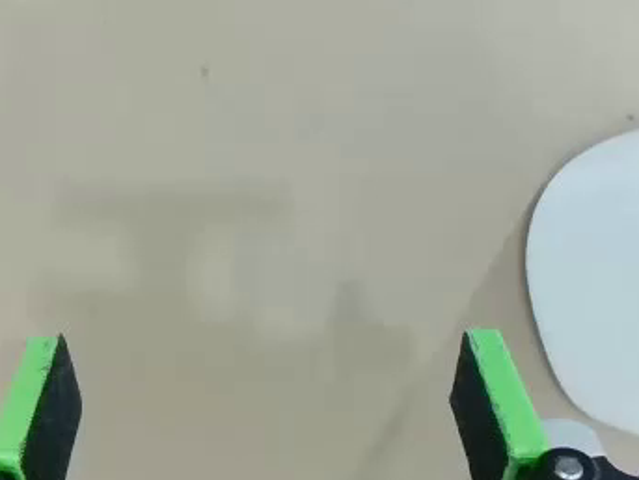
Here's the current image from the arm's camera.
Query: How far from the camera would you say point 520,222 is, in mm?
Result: 279
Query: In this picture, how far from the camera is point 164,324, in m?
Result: 0.245
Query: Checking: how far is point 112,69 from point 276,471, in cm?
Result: 16.5
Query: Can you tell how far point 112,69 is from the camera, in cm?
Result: 24.1
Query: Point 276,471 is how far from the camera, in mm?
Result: 253
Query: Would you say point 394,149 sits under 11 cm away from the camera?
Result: no
